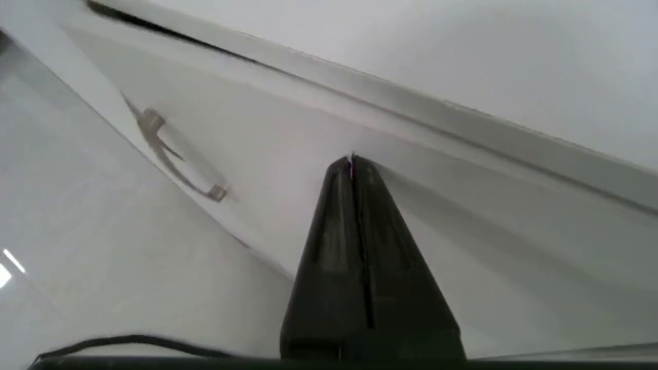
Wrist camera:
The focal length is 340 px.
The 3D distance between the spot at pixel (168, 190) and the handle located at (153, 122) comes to 85cm.
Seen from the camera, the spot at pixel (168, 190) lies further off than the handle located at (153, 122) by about 77cm.
